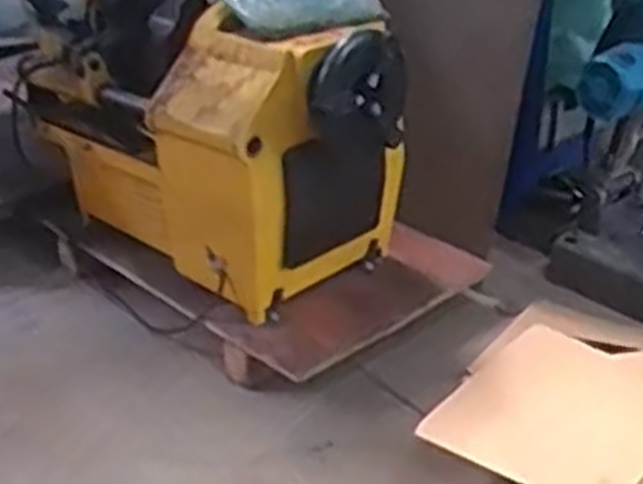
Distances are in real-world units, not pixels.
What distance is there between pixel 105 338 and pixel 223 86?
17.33 inches

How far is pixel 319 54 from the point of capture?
4.377ft

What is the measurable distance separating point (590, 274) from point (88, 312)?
81.2 cm

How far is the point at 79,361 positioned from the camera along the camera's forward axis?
59.65 inches

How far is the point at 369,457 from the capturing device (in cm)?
132.0

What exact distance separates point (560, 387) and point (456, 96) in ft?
1.970

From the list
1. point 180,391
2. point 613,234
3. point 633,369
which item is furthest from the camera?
point 613,234

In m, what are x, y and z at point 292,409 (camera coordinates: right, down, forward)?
(-0.040, 0.235, 1.403)

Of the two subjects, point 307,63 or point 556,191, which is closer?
point 307,63

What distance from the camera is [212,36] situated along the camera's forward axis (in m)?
1.398

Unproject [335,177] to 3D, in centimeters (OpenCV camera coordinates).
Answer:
(2.0, -8.6, 136.5)

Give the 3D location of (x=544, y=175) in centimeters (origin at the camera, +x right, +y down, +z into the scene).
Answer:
(40.5, -12.0, 180.6)

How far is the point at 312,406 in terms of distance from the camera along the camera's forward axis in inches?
55.56

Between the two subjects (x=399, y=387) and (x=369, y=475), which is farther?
(x=399, y=387)

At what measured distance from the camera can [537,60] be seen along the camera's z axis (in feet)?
5.404

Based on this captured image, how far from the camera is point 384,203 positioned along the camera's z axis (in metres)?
1.509

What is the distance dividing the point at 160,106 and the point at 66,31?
288 millimetres

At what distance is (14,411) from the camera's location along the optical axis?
4.608ft

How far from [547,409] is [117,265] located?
2.403 ft

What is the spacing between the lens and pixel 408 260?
5.299 feet

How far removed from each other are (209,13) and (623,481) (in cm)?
81.3

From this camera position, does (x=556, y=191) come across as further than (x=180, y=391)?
Yes

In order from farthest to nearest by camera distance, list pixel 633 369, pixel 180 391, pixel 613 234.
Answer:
pixel 613 234
pixel 180 391
pixel 633 369
